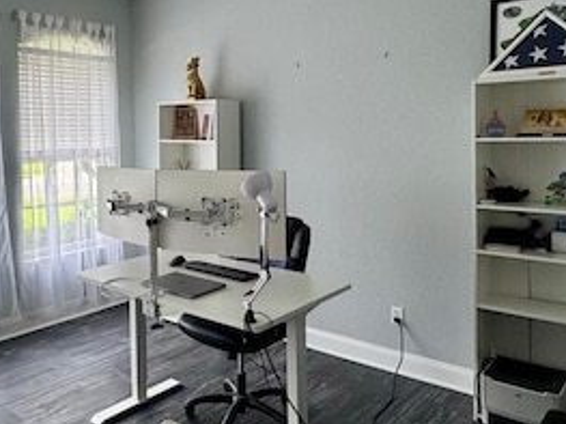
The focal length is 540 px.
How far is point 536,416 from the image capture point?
270 cm

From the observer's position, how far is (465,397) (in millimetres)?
3172

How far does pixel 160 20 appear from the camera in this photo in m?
4.13

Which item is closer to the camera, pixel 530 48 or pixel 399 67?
pixel 530 48

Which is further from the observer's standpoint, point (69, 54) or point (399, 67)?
point (69, 54)

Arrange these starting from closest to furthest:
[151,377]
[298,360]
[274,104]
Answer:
[298,360] → [151,377] → [274,104]

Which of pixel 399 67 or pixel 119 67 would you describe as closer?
pixel 399 67

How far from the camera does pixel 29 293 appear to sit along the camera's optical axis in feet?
12.0

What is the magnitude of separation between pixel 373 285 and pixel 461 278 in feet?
1.69

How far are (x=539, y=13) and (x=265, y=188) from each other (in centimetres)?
165

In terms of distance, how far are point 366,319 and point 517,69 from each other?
1.67 m

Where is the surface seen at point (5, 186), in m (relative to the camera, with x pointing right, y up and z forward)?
(-1.90, 0.17, 3.44)

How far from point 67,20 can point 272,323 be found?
2.93m

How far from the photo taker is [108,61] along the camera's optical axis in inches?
161

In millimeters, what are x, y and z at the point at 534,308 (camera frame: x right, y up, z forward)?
(1101, -413, 2792)

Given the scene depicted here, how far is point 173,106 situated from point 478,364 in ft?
8.32

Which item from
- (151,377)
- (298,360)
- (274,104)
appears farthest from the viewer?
(274,104)

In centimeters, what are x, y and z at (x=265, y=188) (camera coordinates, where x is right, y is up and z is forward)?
(-8, 10, 207)

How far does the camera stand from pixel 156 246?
2205 millimetres

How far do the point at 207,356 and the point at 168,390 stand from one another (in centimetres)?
48

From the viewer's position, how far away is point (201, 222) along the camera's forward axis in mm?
2169

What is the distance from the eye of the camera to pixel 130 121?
173 inches

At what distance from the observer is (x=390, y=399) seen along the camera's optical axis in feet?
10.1
